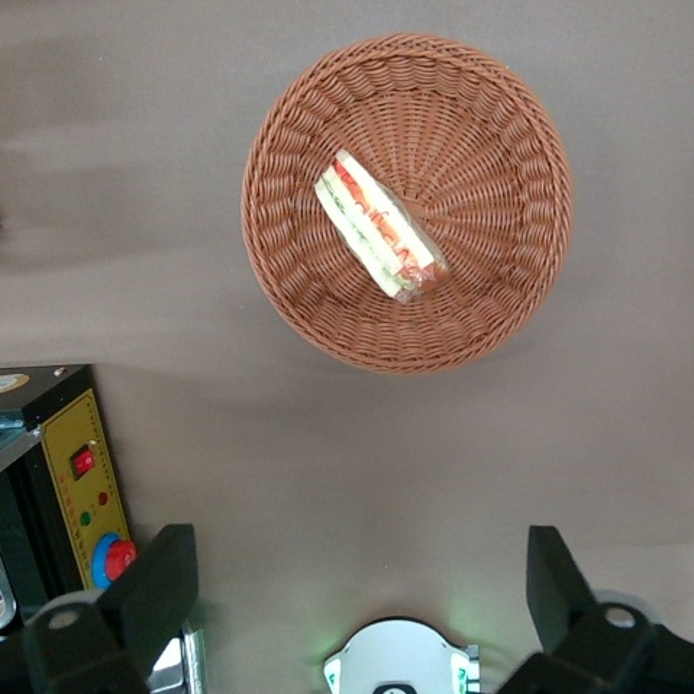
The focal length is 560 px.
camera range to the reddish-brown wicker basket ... 51.2 centimeters
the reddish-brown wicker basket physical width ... 29.0 centimeters
